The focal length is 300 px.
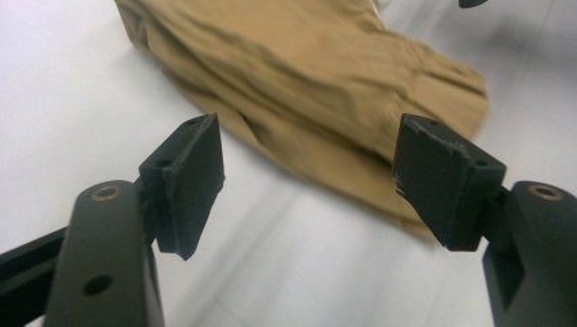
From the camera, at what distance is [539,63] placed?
0.264 meters

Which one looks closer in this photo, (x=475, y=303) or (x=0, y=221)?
(x=0, y=221)

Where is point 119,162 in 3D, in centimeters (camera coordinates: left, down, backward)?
(9.2, -0.1, -15.9)

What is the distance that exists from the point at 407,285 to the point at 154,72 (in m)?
0.199

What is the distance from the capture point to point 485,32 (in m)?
0.273

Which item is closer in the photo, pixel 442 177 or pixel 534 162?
pixel 442 177

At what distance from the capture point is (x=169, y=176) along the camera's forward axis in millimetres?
73

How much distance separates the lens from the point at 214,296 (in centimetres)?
13.9

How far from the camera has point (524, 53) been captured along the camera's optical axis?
267 mm

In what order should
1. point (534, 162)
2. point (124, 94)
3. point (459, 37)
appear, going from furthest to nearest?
1. point (459, 37)
2. point (534, 162)
3. point (124, 94)

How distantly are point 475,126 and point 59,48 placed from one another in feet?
0.863

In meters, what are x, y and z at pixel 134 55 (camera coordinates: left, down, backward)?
(0.103, -0.072, -0.195)

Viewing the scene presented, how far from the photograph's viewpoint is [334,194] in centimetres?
17.3

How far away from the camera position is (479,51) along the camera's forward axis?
0.843 feet

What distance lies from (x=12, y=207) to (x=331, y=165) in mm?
163

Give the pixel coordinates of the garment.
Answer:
(320, 87)

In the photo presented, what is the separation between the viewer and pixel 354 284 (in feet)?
0.498

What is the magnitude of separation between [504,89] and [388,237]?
17.3 centimetres
